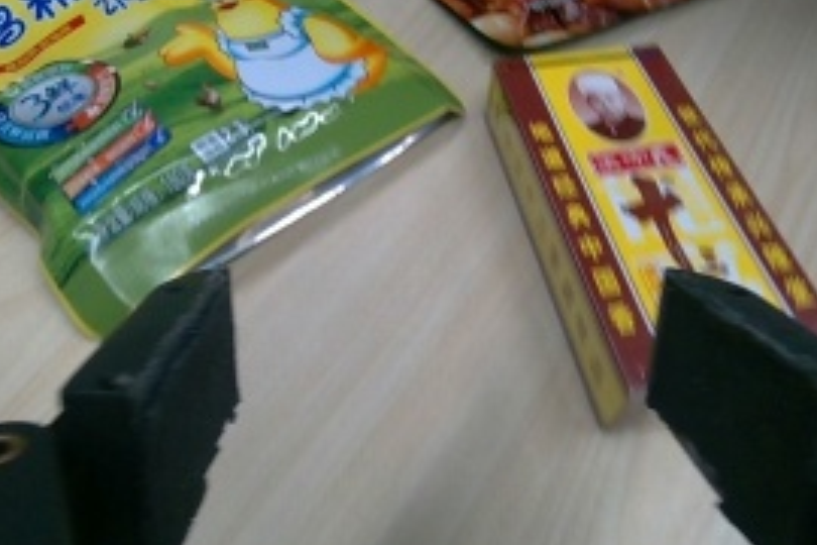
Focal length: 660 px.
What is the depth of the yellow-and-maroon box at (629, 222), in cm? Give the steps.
Physical size ≈ 6.2 cm
Endpoints: (540, 256), (744, 179)
Size in the image = √((744 − 540)² + (256 − 179)²) = 218 px
Distance = focal length × physical size / size in the image = 660 × 6.2 / 218 = 18.8 cm
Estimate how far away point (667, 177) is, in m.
0.186
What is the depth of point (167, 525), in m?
0.074
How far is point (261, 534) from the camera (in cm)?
15.2
